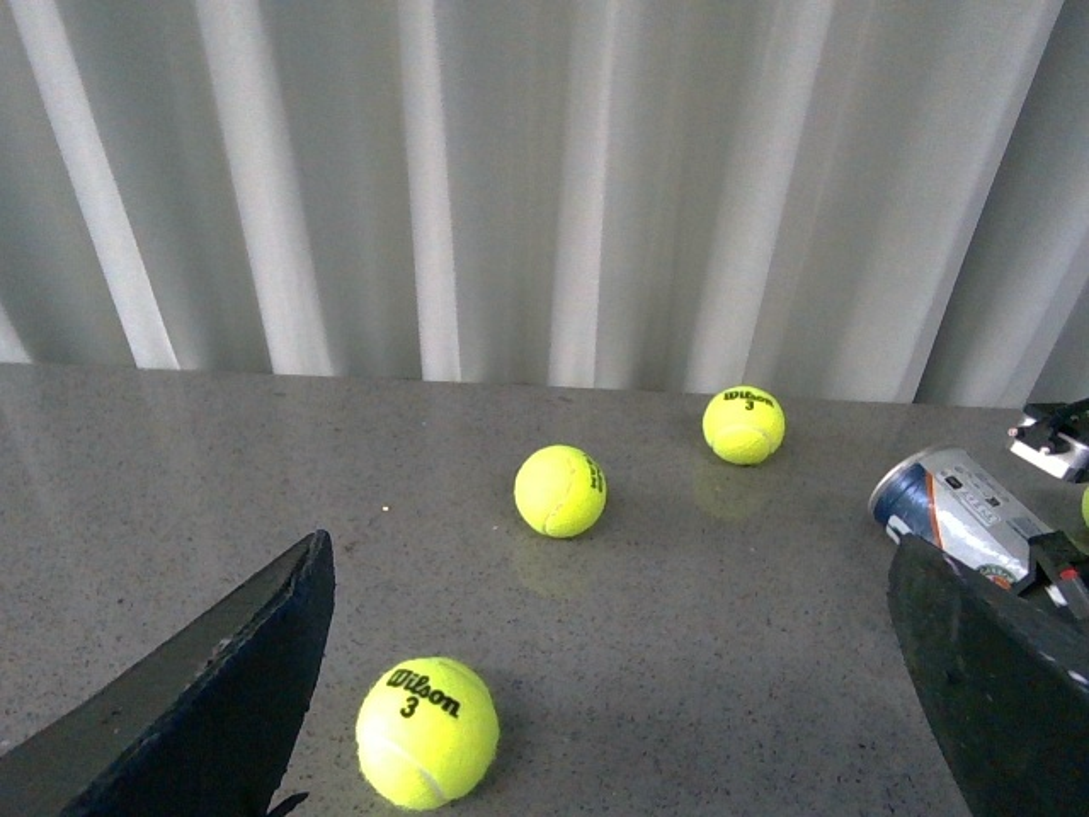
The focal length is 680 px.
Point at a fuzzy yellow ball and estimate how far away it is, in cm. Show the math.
Pixel: (427, 734)
Edges: (357, 747), (497, 719)
Size in the image = sqrt((497 - 357)**2 + (747 - 719)**2) = 143 px
Real size ~ 6.5 cm
Depth = focal length * real size / size in the image = 680 * 6.5 / 143 = 30.9 cm
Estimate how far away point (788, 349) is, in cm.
69.5
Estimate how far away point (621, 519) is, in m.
0.528
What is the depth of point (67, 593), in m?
0.431
